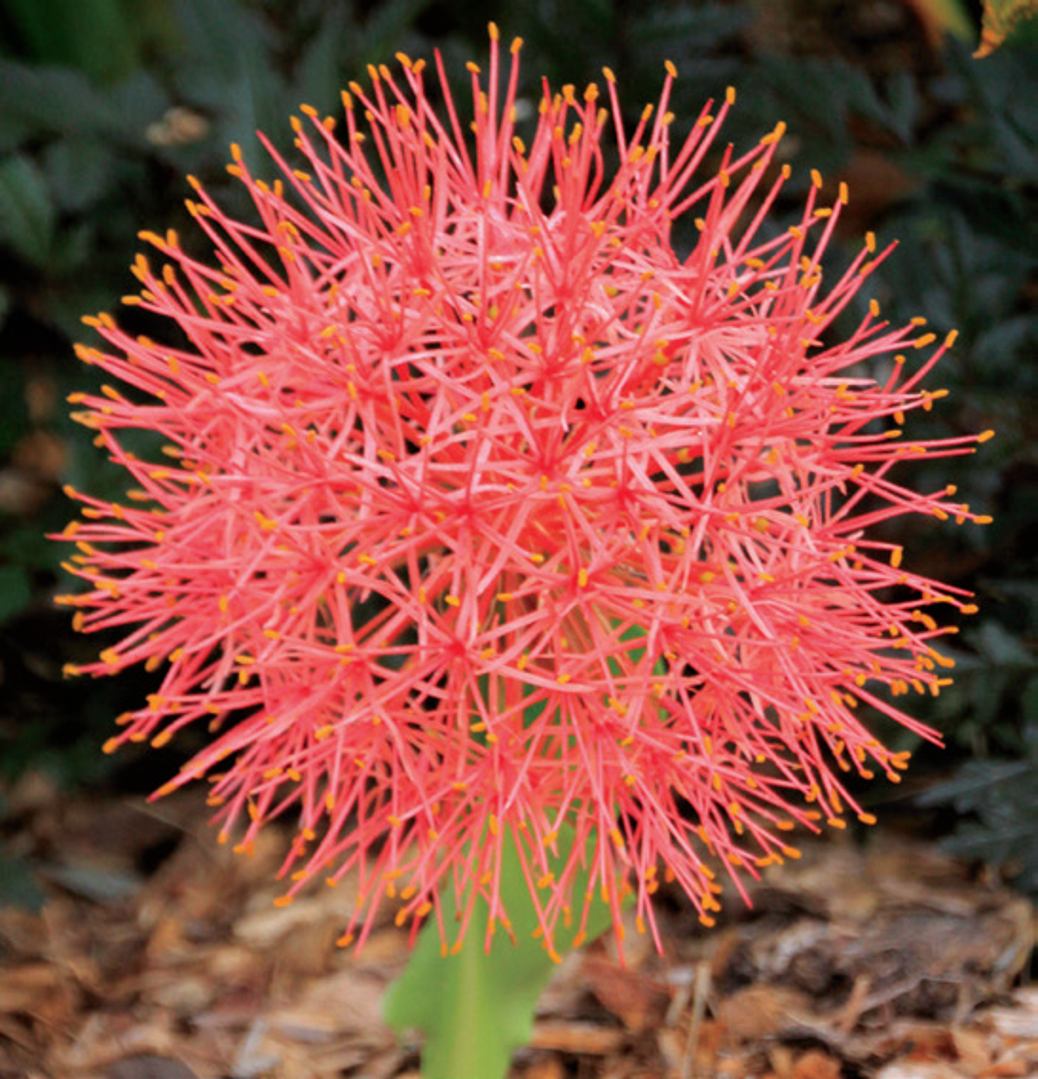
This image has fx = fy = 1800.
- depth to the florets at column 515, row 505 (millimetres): 325
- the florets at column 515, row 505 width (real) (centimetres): 17.0
